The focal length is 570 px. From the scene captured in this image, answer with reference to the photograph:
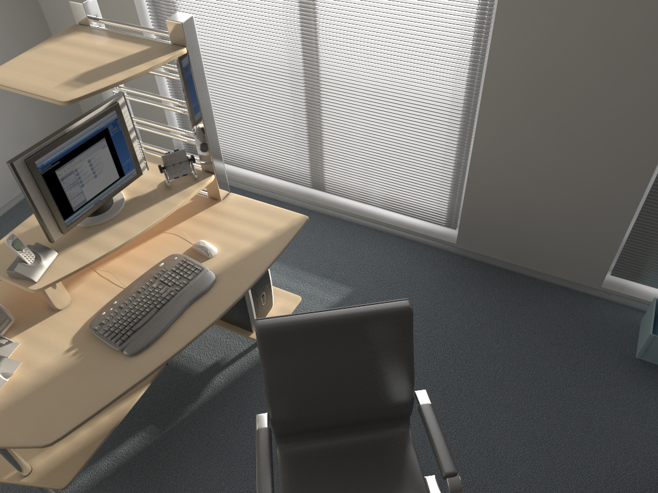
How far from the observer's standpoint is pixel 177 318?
7.01 ft

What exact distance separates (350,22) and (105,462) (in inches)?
91.7

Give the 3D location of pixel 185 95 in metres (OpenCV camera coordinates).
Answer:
(-0.57, -0.60, 2.26)

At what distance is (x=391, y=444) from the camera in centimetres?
201

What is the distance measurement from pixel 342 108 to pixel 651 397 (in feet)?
6.86

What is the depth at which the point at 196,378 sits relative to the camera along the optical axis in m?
2.80

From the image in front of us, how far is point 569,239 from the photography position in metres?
2.94

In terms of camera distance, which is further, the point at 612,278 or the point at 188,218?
the point at 612,278

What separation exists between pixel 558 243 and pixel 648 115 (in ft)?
2.73

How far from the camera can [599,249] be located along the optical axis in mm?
2898

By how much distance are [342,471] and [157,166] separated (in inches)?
59.8

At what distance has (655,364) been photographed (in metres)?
2.76

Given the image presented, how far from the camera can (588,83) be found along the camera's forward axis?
2380mm

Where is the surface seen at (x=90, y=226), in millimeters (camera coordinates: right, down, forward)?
(-957, -81, 2285)

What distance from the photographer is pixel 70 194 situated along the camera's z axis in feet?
7.00

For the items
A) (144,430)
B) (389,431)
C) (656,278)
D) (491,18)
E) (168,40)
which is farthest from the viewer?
(168,40)

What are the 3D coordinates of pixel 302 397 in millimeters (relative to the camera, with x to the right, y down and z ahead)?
(-83, 485, 1827)

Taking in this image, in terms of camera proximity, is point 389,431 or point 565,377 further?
point 565,377

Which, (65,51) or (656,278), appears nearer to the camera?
(65,51)

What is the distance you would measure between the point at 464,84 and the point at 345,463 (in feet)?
5.86

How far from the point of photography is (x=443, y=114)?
9.44 feet

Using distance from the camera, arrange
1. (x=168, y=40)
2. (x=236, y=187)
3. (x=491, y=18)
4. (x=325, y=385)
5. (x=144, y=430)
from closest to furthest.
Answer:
(x=325, y=385) → (x=491, y=18) → (x=144, y=430) → (x=168, y=40) → (x=236, y=187)

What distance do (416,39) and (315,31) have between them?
0.54 m
